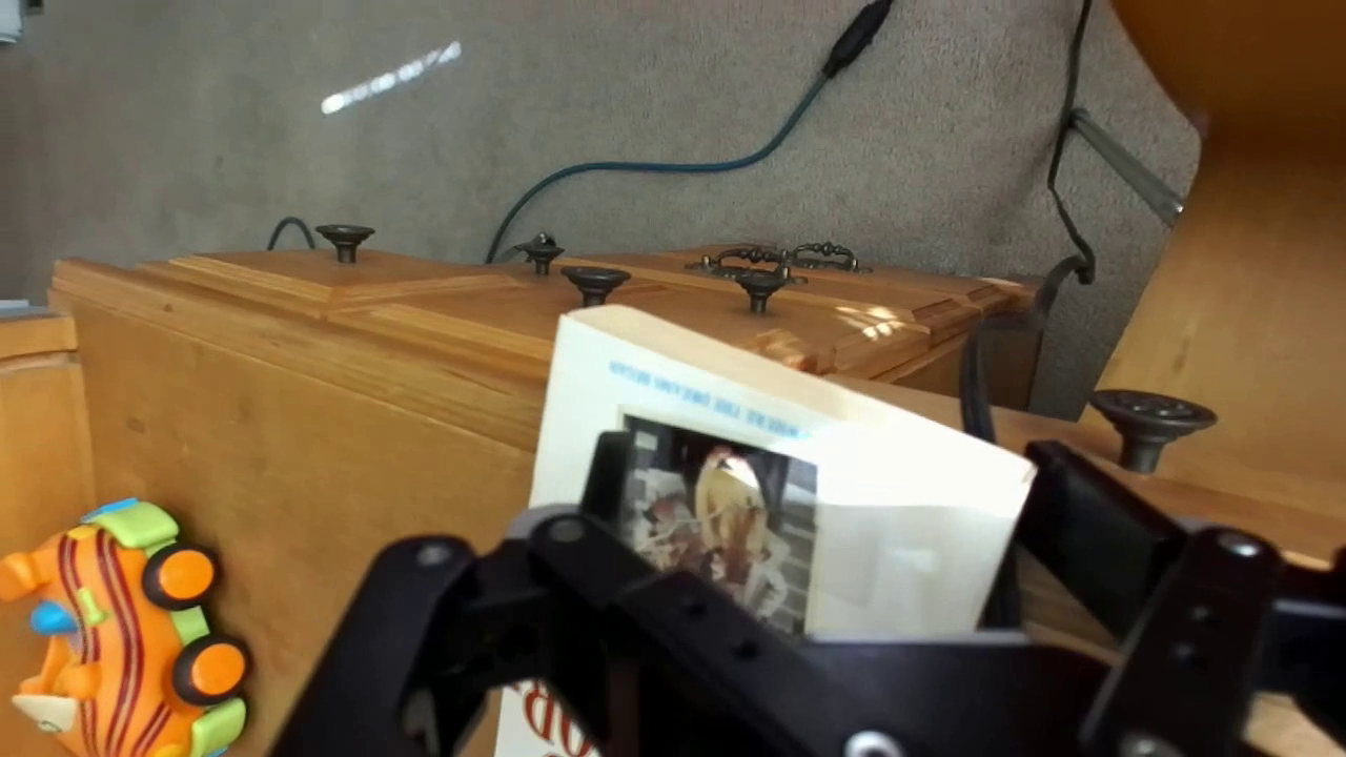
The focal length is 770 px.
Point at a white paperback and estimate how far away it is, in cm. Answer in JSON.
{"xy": [811, 495], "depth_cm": 14.3}
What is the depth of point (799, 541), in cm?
14.5
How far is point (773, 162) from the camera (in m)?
0.99
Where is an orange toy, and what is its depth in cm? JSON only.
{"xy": [133, 690], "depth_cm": 32.0}
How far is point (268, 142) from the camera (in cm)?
167.2
